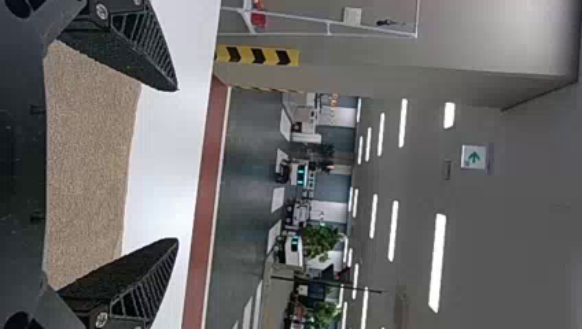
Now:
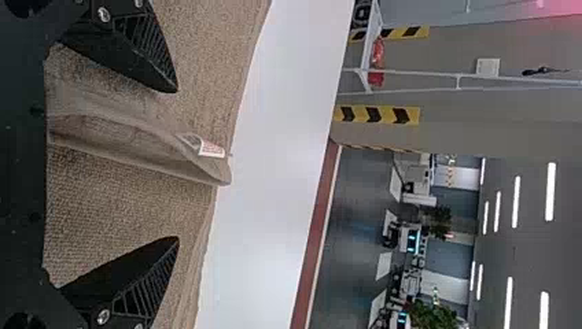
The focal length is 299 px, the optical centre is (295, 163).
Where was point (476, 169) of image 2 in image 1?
[353, 108]
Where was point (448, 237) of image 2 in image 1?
[331, 169]
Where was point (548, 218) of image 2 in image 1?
[400, 145]
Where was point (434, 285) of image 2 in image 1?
[321, 211]
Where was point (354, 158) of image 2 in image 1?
[245, 100]
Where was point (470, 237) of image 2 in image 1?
[348, 168]
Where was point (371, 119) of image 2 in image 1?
[256, 61]
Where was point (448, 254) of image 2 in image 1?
[332, 184]
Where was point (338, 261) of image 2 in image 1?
[235, 198]
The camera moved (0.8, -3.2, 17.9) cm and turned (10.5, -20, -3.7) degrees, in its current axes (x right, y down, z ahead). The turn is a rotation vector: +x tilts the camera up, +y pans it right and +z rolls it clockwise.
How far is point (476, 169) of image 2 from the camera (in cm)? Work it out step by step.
Match in image 1: (353, 108)
Lens distortion: small
Without the rotation = (353, 108) rotated by (-10.5, 20, 3.7) degrees = (475, 168)
Shift in x = 475 - 476 = -1 px, too small to triangulate
Depth by eye ≈ 1139.6 cm
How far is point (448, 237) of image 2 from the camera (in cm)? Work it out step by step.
Match in image 1: (331, 169)
Lens distortion: small
Without the rotation = (331, 169) rotated by (-10.5, 20, 3.7) degrees = (446, 236)
Shift in x = 446 - 448 = -2 px, too small to triangulate
Depth by eye ≈ 1140.6 cm
